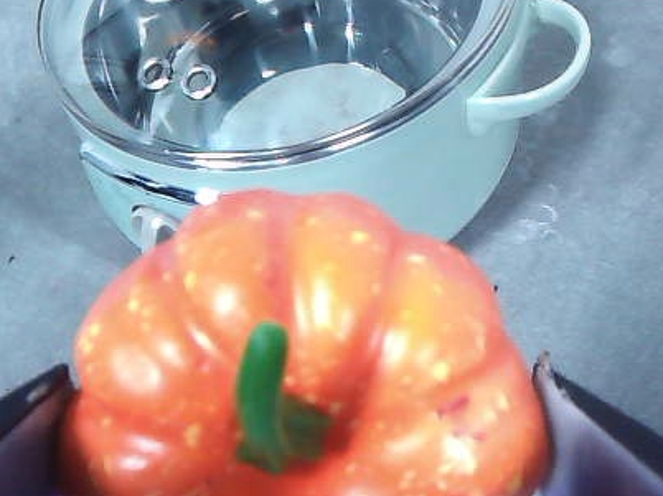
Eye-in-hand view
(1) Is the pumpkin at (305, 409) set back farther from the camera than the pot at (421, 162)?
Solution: no
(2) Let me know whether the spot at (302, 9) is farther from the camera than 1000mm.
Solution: no
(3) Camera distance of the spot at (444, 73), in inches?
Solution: 12.7in
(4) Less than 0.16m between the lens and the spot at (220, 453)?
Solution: yes
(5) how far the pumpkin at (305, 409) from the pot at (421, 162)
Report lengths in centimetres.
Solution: 24.9cm
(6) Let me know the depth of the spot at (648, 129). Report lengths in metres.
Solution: 0.455m
